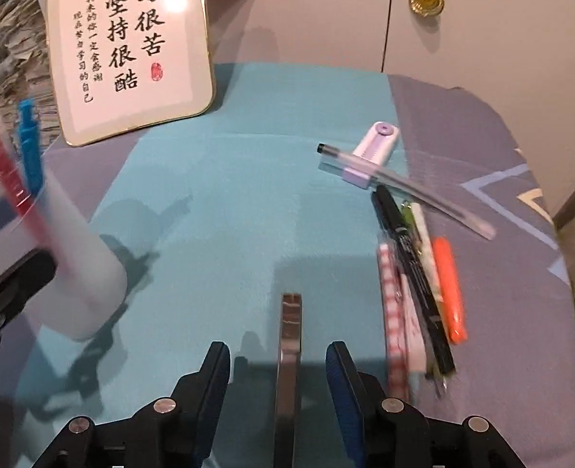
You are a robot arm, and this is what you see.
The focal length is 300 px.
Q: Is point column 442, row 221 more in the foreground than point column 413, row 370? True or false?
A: False
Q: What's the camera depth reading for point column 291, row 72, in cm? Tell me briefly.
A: That's 34.1 cm.
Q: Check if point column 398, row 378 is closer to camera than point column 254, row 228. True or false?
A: True
